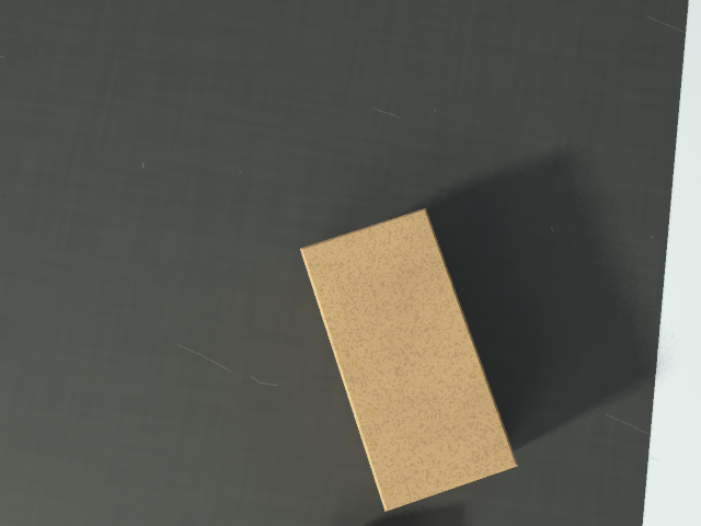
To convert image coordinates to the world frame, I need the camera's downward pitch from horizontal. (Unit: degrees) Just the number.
79

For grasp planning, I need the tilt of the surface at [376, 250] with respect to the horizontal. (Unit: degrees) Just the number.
0

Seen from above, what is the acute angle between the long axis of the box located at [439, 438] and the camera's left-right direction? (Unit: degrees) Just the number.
72

